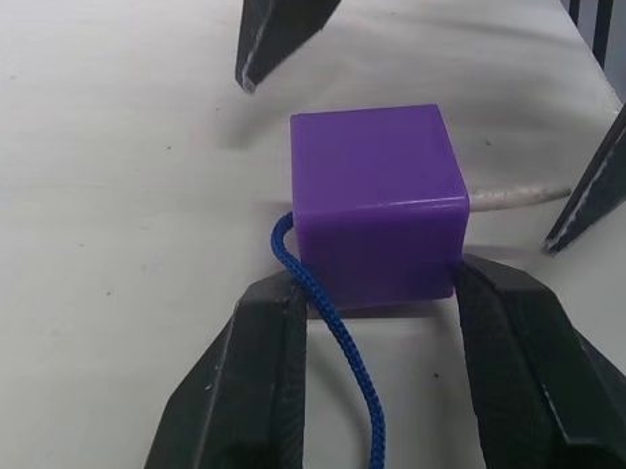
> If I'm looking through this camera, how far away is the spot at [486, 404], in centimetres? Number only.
7.7
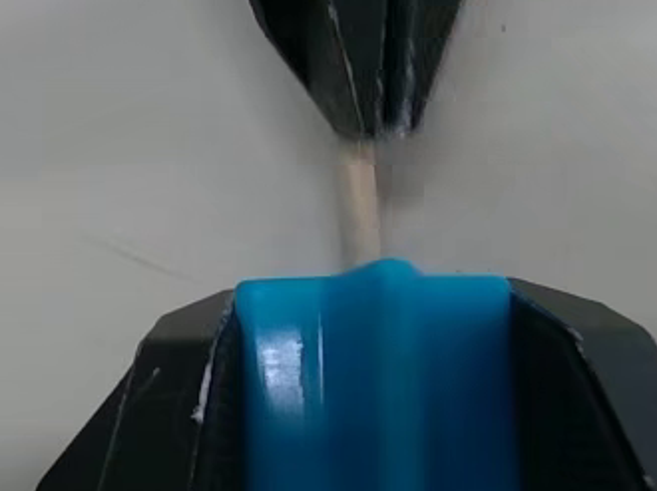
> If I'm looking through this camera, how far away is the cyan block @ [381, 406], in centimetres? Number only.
8.0
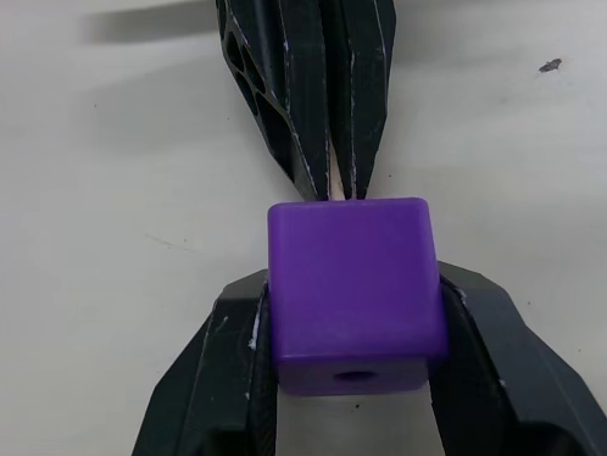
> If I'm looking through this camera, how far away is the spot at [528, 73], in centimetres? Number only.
12.9
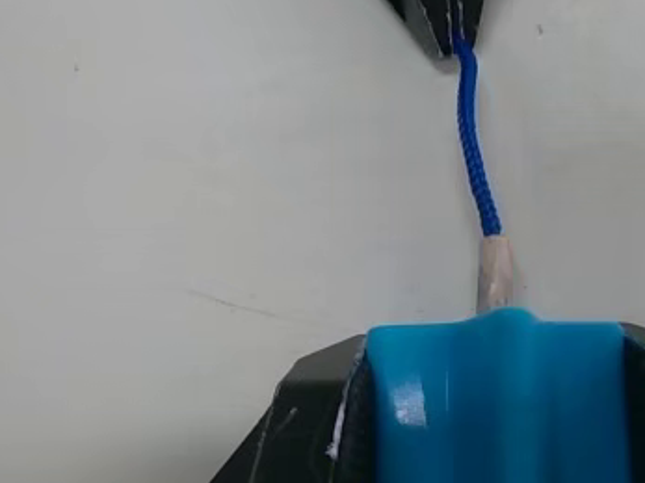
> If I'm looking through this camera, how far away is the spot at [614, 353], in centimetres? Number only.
8.2
